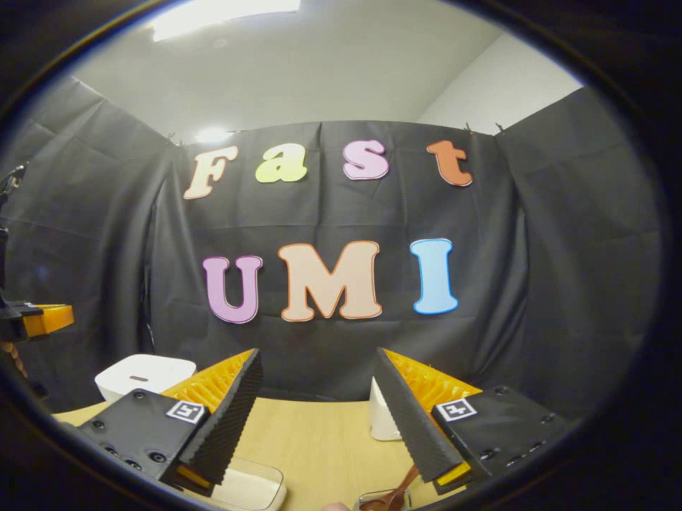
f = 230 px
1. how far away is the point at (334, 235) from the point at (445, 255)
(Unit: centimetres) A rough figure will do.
Roughly 43cm.
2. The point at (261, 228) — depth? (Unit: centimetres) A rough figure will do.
Roughly 85cm.
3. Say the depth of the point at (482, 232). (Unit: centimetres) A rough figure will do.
Roughly 81cm.
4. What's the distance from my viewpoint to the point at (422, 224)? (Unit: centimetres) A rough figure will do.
Roughly 85cm.
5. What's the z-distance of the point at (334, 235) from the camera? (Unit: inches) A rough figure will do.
Roughly 33in.
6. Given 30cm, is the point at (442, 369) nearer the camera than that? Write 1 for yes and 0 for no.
0
